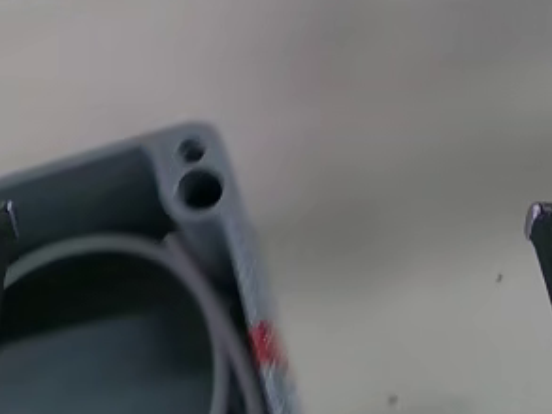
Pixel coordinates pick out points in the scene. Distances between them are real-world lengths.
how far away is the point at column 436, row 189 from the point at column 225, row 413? From the point at column 225, row 413 to the point at column 436, row 189 it is 0.062m.
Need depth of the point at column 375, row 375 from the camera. The point at column 375, row 375 appears at a camera distance of 0.140m.
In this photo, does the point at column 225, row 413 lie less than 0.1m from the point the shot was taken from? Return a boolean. false
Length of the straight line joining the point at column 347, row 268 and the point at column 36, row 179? The distance separating the point at column 347, row 268 and the point at column 36, row 179 is roughly 0.063m.
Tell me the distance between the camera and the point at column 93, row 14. The estimated depth of the point at column 93, row 14 from the camera is 0.193m.
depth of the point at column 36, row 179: The z-distance from the camera to the point at column 36, row 179 is 0.139m.
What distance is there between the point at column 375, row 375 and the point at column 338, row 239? The 3D distance between the point at column 375, row 375 and the point at column 338, row 239 comes to 0.028m.
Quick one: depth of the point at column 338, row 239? Relative to the camera, the point at column 338, row 239 sits at a depth of 0.153m.
